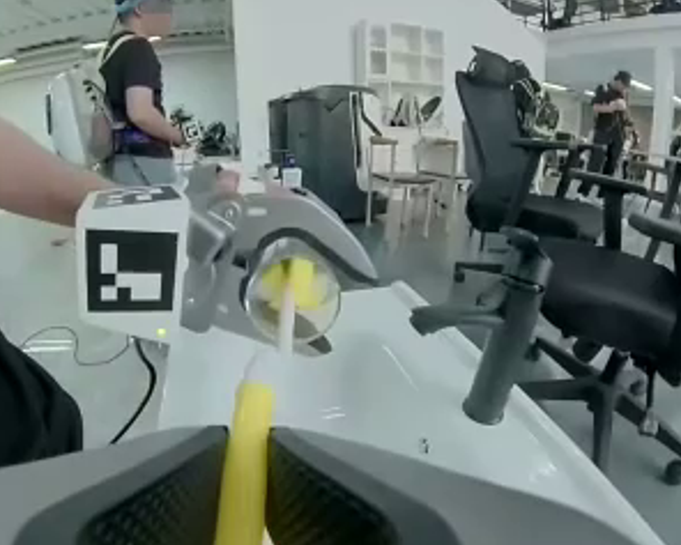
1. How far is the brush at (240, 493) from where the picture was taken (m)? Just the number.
0.1
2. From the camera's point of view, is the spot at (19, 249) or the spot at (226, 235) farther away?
spot at (19, 249)
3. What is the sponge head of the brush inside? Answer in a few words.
A clear, round cup or glass
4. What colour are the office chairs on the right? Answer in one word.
Black
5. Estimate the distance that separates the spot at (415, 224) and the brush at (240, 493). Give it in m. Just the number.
2.8
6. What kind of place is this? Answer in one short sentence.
It is a large indoor workspace with white walls, office chairs and a sink.
